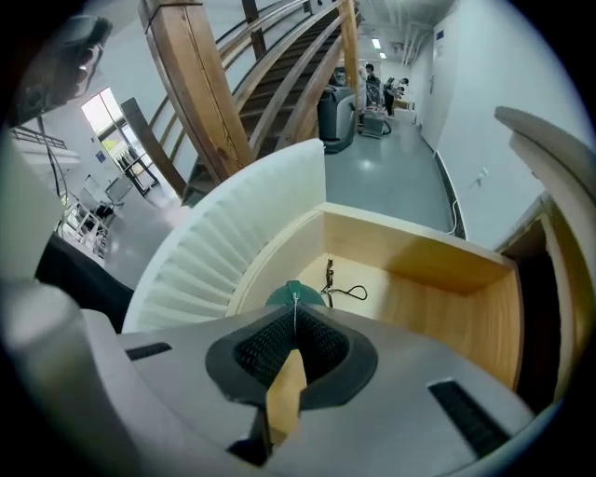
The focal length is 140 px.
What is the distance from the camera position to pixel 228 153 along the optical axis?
0.44 metres

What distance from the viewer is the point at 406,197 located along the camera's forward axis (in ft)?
3.22

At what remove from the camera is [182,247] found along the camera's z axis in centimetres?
7.6

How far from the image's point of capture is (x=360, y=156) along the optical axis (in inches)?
55.80

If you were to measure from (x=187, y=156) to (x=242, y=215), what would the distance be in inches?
77.12

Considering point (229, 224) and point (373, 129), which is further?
point (373, 129)

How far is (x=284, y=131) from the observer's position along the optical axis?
34.28 inches

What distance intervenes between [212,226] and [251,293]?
0.245ft

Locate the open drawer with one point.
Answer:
(438, 265)

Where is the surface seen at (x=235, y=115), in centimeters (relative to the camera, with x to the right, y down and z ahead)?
(-22.6, -43.6, 38.8)

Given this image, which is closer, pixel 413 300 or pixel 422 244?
pixel 422 244

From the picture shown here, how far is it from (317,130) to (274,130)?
1.640 ft

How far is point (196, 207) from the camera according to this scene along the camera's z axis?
8.6cm

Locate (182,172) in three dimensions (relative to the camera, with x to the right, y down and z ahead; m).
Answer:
(-1.374, -0.760, 1.321)

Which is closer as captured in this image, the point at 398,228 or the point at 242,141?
the point at 398,228

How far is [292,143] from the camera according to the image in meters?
0.96

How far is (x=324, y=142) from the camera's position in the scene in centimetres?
136.9

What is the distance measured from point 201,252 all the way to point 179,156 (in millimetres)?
1950
